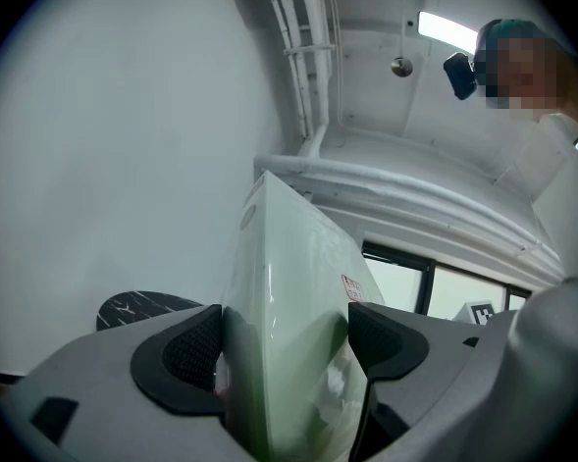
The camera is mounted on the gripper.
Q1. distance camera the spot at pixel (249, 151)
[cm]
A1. 115.0 centimeters

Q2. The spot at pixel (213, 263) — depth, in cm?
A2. 111.9 centimeters

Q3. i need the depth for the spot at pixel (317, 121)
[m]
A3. 1.327 meters

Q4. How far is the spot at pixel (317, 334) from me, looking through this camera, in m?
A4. 0.078 meters

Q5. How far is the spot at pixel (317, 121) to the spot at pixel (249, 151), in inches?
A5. 31.5 inches

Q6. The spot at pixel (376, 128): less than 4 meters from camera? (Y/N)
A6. Y

